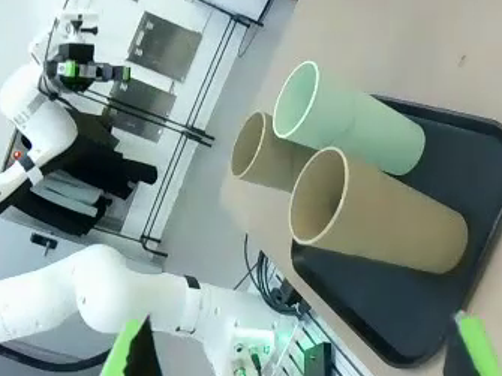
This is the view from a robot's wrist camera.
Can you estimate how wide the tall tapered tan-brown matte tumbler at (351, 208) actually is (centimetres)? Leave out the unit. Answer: 7.3
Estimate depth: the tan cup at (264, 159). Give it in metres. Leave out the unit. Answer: 0.604
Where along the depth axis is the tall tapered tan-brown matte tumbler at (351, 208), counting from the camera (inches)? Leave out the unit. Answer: 16.5
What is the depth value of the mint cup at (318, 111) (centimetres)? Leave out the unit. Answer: 52.3
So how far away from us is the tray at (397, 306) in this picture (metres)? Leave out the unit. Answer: 0.549
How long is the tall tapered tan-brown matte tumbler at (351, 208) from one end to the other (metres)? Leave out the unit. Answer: 0.171
